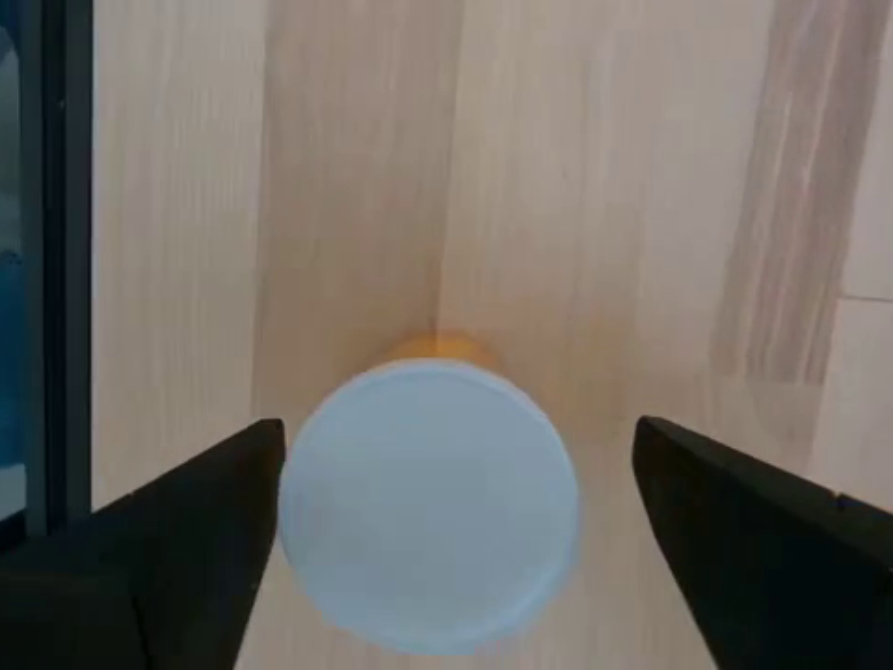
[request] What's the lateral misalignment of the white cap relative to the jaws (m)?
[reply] Left: 0.006 m.
